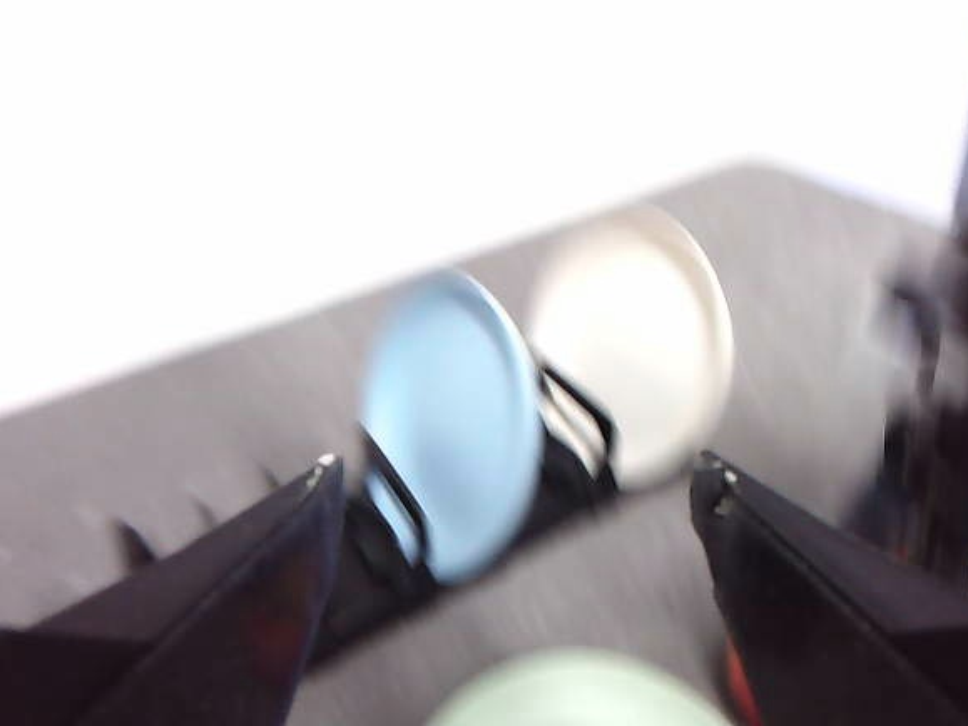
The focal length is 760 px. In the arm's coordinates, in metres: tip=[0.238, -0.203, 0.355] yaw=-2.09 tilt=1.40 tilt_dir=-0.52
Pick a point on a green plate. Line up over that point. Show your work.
Green plate: pixel (575, 685)
Going straight down, the gripper lands: below the picture
Offset right in the picture ≈ 0.020 m
Offset up in the picture ≈ 0.185 m
Picture right, in the arm's axes = (cos(yaw), sin(yaw)) = (cos(-2.09), sin(-2.09)) = (-0.496, -0.868)
Picture up, in the arm's axes = (-sin(yaw), cos(yaw)) = (0.868, -0.496)
Move = offset right × picture right + offset up × picture up = 0.020 × (-0.496, -0.868) + 0.185 × (0.868, -0.496) = (0.151, -0.109) m
Target = tip + move = (0.238, -0.203) + (0.151, -0.109) = (0.389, -0.312) m
Length of the move = √(0.151² + (-0.109)²) = 0.186 m
Lined up to begin with (within 0.02 m)? 0.186 ≥ 0.02, so no
